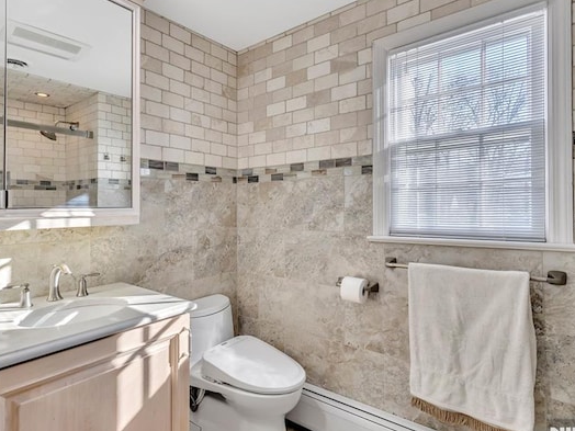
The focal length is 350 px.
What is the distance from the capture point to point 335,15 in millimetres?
2094

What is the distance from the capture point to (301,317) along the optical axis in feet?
7.32

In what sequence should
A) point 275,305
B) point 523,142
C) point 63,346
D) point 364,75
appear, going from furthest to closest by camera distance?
point 275,305 > point 364,75 > point 523,142 > point 63,346

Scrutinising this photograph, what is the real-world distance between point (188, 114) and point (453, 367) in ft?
6.57

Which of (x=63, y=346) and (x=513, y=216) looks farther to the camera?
(x=513, y=216)

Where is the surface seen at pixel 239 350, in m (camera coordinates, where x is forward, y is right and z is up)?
(2.00, -0.28, -0.77)

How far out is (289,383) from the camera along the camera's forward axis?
5.66 feet

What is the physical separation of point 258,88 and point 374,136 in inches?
37.7

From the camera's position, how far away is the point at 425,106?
1843 mm

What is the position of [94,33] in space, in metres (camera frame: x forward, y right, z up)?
(1.57, -0.89, 0.84)

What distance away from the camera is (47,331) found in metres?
1.15

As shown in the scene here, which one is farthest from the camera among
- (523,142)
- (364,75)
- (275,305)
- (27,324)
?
(275,305)

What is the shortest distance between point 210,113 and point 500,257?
1866mm

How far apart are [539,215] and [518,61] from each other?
26.6 inches

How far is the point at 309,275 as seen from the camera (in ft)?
7.21

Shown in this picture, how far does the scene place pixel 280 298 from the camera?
2324 millimetres

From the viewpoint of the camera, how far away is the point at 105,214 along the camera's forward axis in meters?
1.61

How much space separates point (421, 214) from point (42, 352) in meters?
1.70

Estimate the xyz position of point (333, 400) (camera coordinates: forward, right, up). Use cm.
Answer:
(206, 26, -107)

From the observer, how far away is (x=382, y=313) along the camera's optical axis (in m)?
1.93

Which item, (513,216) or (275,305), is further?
(275,305)

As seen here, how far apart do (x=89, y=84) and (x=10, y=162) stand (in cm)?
49

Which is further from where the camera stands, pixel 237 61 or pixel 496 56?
pixel 237 61
